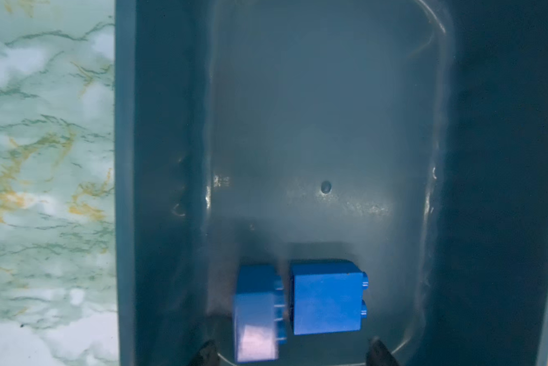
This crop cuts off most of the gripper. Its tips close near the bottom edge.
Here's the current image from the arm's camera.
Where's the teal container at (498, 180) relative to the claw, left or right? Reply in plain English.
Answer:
Looks like right.
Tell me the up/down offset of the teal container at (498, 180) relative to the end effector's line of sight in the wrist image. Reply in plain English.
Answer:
Shift 3.3 cm up to line up.
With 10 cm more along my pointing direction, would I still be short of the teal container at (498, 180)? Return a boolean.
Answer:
false
